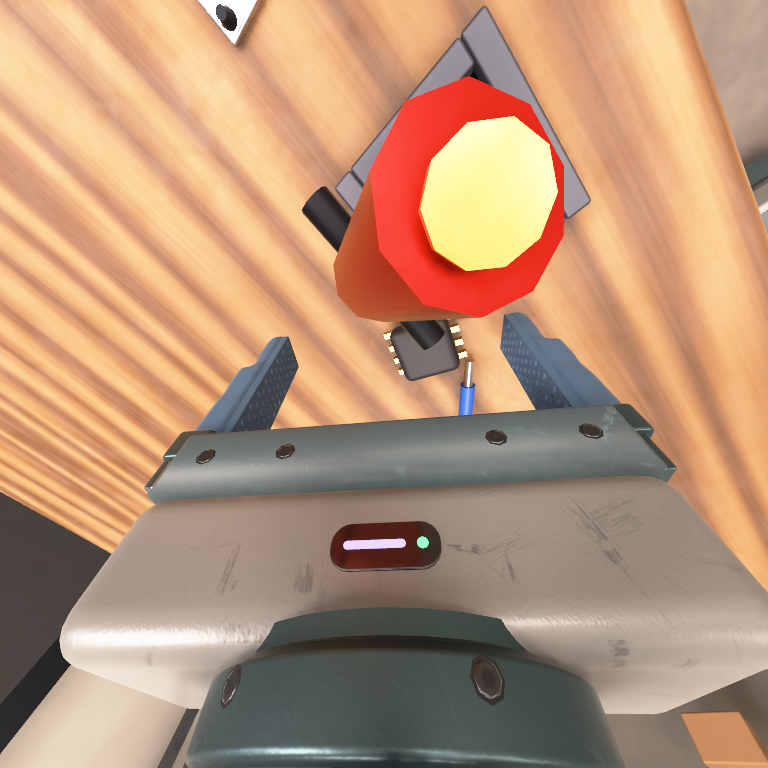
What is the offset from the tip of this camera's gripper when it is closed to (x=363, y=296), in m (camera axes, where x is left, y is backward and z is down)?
(0.014, 0.043, -0.012)

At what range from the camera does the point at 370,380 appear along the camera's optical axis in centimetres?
36.3

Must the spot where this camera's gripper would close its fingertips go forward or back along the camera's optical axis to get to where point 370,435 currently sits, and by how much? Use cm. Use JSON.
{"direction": "back", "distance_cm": 8.7}

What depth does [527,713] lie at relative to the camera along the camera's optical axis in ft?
0.108

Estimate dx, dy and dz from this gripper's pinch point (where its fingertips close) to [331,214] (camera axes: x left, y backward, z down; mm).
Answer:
(32, 10, -63)

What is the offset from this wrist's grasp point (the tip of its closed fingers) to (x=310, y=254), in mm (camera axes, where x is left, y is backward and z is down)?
(78, -136, -105)

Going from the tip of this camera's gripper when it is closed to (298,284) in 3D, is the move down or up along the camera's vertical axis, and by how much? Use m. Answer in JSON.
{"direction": "up", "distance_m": 0.081}

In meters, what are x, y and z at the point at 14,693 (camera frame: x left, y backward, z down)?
(1.631, -1.342, 1.366)

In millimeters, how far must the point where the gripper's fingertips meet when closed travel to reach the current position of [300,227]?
196

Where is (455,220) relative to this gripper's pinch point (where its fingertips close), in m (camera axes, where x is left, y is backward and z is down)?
(-0.009, 0.098, -0.012)

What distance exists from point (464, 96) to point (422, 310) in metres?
0.047

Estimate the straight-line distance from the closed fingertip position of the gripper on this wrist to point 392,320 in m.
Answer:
0.016

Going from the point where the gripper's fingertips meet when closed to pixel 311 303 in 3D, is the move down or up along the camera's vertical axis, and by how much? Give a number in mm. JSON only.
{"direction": "up", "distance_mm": 63}

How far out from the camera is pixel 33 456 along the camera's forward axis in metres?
0.556

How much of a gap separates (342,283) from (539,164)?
0.095 m

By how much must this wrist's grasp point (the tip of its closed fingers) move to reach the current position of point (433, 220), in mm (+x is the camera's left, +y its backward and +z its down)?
(-5, 98, -12)

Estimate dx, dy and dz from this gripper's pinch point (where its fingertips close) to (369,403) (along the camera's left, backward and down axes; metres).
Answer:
(0.024, -0.218, 0.047)

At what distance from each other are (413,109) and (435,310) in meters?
0.043

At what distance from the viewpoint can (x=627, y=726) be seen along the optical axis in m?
2.130

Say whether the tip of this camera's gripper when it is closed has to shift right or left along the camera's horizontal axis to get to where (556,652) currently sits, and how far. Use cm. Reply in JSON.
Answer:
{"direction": "right", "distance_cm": 1.8}
